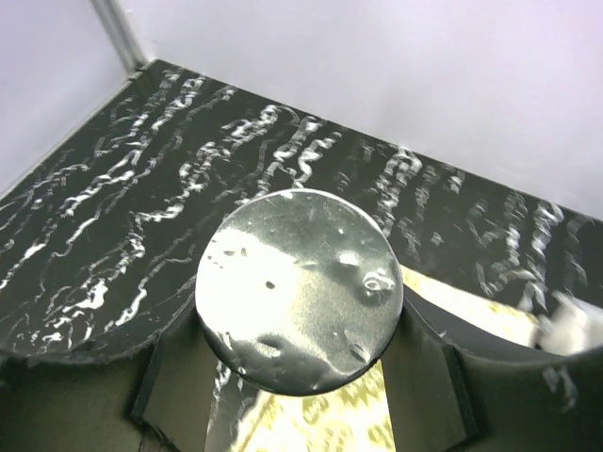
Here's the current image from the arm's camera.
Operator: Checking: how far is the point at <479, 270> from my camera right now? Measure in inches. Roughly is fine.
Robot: Roughly 19 in from the viewpoint.
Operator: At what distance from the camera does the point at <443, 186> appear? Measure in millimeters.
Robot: About 541 mm.
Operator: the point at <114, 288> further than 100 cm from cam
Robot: nope
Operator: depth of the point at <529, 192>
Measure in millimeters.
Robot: Around 530 mm.
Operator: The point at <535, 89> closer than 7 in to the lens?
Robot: nope
